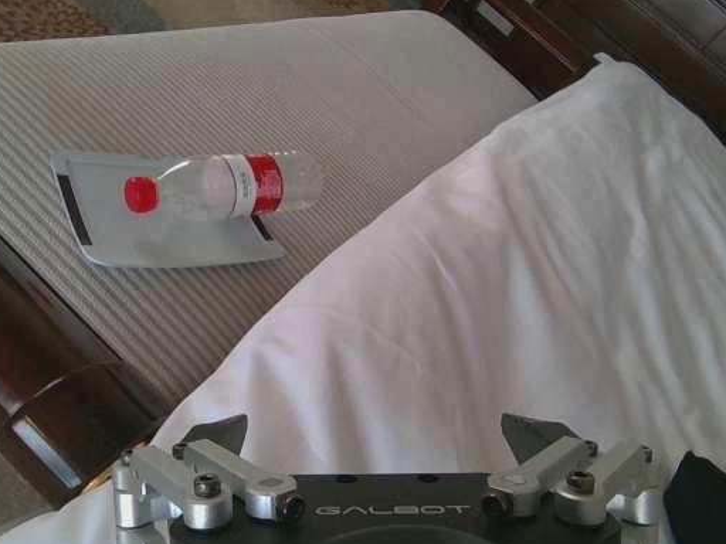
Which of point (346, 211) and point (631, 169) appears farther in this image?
point (631, 169)

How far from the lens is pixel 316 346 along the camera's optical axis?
291mm

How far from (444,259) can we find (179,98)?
46.1cm

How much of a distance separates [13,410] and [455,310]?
0.829 feet

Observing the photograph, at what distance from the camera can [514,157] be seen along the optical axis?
0.67 m

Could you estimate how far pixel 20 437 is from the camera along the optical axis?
0.24 meters

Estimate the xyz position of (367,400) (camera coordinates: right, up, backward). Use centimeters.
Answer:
(0.3, -6.4, -27.4)

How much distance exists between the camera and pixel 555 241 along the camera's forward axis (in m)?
0.53

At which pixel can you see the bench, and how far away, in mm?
(104, 108), 611 mm

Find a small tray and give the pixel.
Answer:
[104,241]

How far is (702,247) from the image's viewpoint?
784 millimetres

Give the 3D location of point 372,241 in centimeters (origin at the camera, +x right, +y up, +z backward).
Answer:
(0.7, 2.2, -41.7)

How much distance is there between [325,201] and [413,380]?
437 mm

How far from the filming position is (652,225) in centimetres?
72.9

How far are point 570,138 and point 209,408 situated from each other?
0.73 m

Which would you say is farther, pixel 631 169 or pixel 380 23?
pixel 380 23

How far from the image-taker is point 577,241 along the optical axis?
22.12 inches

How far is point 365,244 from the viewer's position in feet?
1.35

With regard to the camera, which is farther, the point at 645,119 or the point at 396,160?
the point at 645,119

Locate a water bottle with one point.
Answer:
(219, 186)
